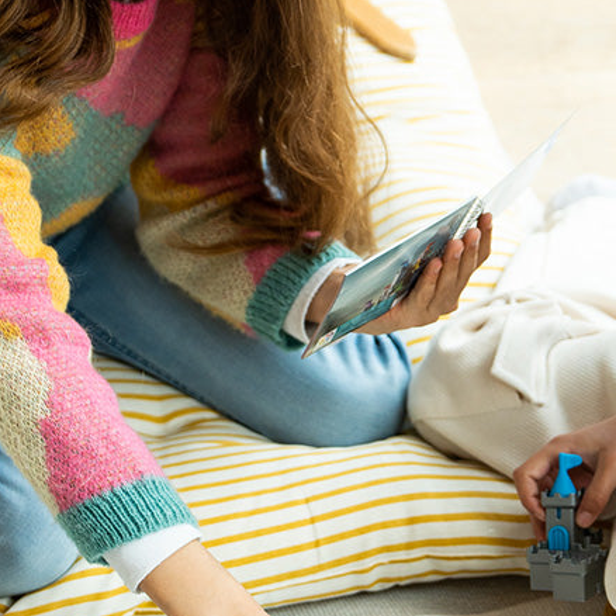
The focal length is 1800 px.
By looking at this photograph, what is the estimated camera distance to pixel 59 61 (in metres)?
1.14

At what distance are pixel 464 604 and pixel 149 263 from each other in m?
0.37

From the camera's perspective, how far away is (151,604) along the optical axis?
4.29 feet

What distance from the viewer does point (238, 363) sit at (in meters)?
1.43

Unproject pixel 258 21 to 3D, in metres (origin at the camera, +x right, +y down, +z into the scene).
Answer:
(-0.03, -0.20, 1.27)

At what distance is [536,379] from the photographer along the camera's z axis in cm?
135

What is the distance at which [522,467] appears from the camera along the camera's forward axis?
1.31m

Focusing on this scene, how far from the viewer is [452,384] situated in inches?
54.8

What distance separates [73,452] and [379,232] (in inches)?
21.6

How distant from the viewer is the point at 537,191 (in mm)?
1776

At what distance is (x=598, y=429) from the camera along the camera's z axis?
131 cm

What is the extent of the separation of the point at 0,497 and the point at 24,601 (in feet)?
0.27

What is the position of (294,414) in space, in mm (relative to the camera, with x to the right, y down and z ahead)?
(-10, 83, 1407)

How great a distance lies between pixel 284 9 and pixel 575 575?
446 mm

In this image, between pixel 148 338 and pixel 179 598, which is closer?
pixel 179 598

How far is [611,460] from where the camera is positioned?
4.20ft

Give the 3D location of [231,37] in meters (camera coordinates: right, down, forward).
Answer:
(-0.05, -0.19, 1.30)

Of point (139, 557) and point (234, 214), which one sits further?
point (234, 214)

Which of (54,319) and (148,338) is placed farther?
(148,338)

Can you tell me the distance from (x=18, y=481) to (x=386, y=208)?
46 centimetres

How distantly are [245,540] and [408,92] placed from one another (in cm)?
59
